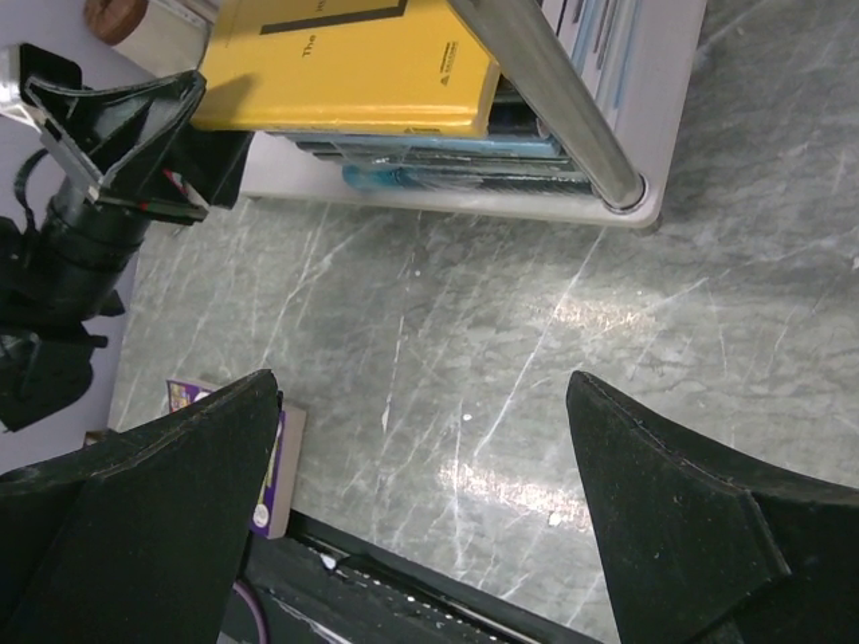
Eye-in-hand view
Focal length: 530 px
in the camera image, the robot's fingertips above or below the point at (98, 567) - Above.
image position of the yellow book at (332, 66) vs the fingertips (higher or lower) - Higher.
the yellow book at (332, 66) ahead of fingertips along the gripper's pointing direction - 0.199 meters.
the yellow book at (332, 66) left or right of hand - Left.
